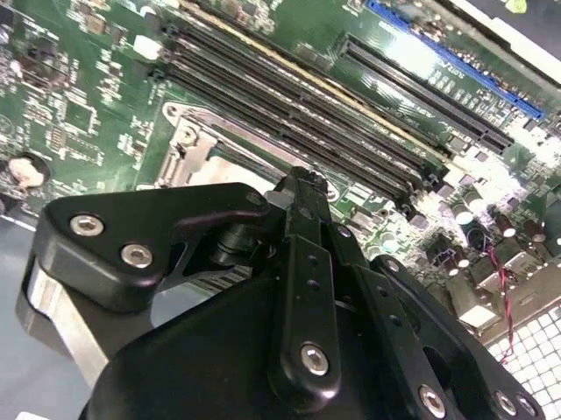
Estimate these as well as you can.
- What's the distance from my viewpoint to the spot at [146, 282]? (in inches) Tell me briefly.
- Somewhere near 2.6 inches.
- Does the spot at [36, 95] or the spot at [184, 353] sit farther from the camera? Tell me briefly.
- Looks like the spot at [36, 95].
- Report the point-to-point distance between the spot at [539, 108] and the spot at [491, 283]. (in inches) Tell me briefly.
- About 3.8 inches, straight-line.
